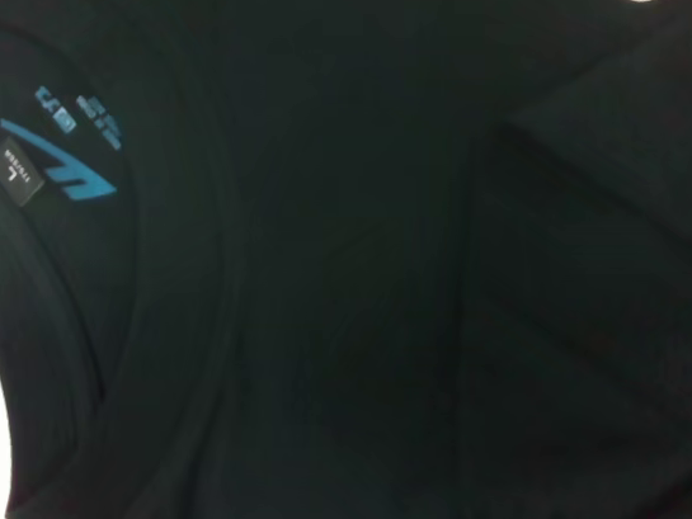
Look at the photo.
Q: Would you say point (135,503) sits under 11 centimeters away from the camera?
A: No
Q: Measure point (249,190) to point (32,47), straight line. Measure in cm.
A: 7.8
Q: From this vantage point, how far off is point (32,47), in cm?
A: 22.8
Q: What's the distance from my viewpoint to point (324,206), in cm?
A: 21.5
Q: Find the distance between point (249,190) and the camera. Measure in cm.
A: 21.8
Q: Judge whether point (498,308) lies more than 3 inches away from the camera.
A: Yes
